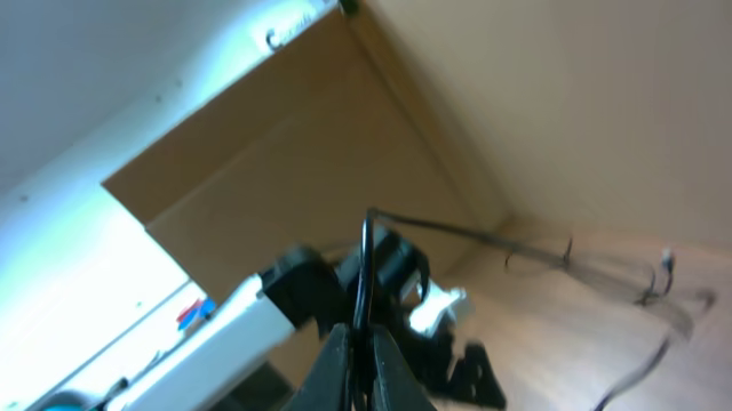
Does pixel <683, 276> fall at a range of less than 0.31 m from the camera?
No

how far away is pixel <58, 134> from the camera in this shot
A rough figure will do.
That's 1.96 m.

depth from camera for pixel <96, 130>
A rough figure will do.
It's roughly 2.01 m from the lens.

